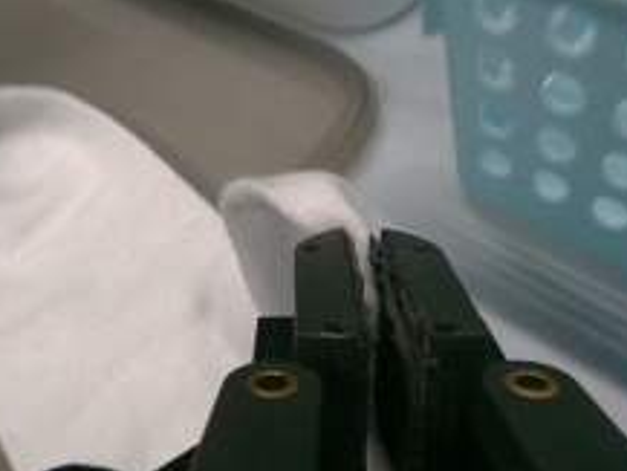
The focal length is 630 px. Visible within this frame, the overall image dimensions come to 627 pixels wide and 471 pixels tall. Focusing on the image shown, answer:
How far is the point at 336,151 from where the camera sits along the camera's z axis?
19.6 centimetres

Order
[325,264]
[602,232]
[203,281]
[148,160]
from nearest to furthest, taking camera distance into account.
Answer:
[325,264], [602,232], [203,281], [148,160]

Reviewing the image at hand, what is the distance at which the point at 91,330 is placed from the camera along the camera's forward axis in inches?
6.62

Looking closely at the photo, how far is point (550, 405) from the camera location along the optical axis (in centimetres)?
6.7

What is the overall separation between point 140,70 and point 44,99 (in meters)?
0.04

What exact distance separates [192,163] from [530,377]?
15.6 cm

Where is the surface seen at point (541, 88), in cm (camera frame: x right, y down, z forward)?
(4.6, -3.0, 12.7)

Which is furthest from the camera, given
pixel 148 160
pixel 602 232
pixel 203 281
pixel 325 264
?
pixel 148 160

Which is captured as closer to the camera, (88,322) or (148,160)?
(88,322)

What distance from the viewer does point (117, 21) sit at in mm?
265

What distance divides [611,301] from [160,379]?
11.3 cm

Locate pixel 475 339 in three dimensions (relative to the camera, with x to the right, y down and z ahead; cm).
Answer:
(2.0, 1.3, 7.6)

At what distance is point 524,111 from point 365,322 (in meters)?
0.07

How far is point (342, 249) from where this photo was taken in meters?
0.10

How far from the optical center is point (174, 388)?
15.2 centimetres

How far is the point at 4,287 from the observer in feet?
0.60

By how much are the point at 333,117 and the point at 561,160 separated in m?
0.09

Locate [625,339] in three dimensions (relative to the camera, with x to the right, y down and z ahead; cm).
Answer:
(7.4, 2.5, 14.8)

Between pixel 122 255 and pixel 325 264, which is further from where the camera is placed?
pixel 122 255

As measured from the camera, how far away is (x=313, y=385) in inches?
2.78

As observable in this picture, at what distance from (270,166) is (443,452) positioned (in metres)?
0.14

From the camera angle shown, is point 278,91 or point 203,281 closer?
point 203,281

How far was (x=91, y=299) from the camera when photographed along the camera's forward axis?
6.88 inches
